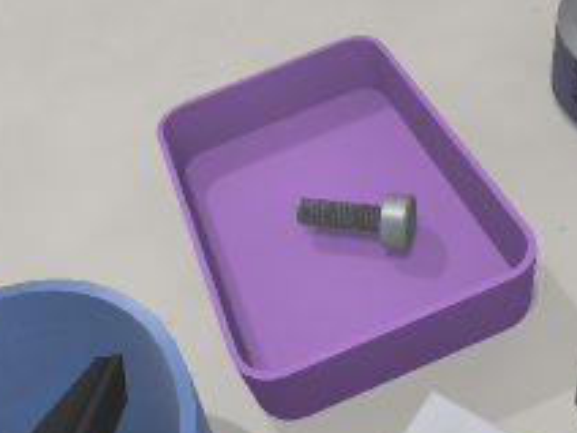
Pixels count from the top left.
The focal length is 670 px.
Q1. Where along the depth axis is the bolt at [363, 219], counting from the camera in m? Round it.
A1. 0.23 m

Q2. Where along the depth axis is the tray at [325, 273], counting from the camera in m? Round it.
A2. 0.23 m

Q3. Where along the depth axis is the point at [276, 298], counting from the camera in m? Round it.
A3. 0.23 m

